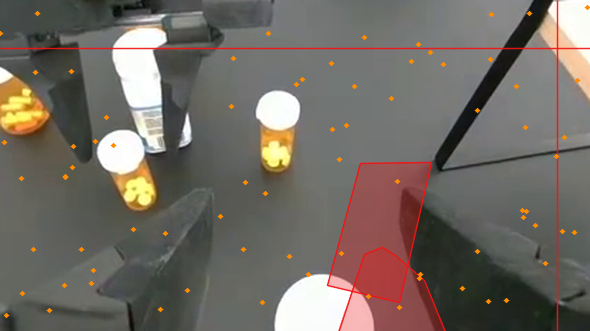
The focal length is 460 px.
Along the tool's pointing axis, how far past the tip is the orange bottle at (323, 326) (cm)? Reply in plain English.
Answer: Along the gripper's pointing direction, the orange bottle at (323, 326) lies ahead of the fingertips by 6.5 cm.
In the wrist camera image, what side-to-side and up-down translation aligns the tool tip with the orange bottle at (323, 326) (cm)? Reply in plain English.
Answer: The end effector points straight at the orange bottle at (323, 326) after shifting 1.7 cm right and 10.1 cm down.
